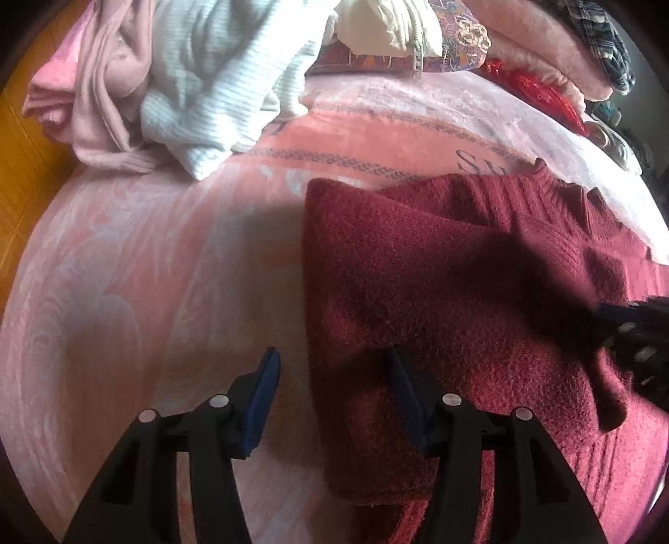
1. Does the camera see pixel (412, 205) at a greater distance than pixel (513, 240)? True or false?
True.
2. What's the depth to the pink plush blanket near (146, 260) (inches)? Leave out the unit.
6.7
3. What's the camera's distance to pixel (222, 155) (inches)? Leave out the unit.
8.0
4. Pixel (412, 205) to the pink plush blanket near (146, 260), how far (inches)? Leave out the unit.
8.3
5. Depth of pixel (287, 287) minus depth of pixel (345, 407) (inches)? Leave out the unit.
1.8
